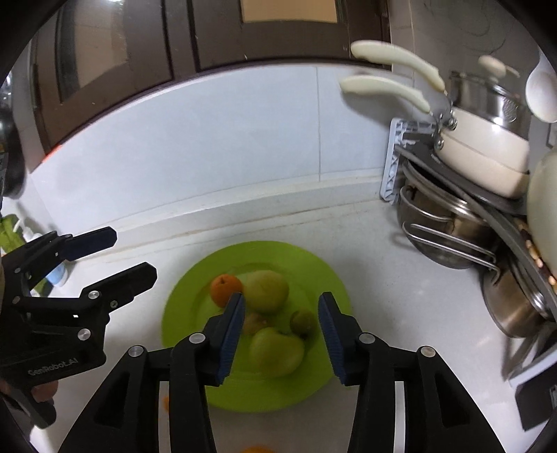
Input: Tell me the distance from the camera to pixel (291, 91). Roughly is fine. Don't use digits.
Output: twenty-five centimetres
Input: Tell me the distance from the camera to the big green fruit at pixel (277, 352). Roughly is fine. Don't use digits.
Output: sixteen centimetres
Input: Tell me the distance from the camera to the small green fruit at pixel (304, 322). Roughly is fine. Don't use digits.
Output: twenty centimetres
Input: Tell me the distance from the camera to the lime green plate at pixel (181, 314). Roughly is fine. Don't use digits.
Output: twenty-three centimetres
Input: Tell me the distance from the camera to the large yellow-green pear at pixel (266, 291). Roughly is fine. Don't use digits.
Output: twenty-one centimetres
